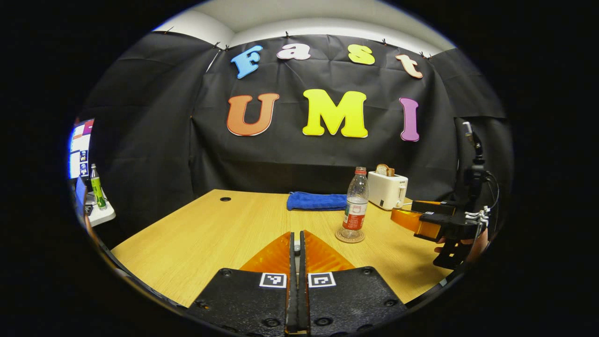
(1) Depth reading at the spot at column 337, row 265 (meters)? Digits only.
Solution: 0.083
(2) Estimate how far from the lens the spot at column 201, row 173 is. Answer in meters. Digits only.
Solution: 0.815
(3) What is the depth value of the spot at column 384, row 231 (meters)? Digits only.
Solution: 0.379
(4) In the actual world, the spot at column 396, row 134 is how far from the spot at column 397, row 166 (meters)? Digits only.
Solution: 0.205
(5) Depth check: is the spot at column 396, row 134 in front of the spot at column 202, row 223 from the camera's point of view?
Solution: No
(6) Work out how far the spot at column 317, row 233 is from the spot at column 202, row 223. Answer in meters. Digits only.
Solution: 0.364
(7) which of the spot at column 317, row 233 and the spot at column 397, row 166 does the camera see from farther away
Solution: spot at column 397, row 166
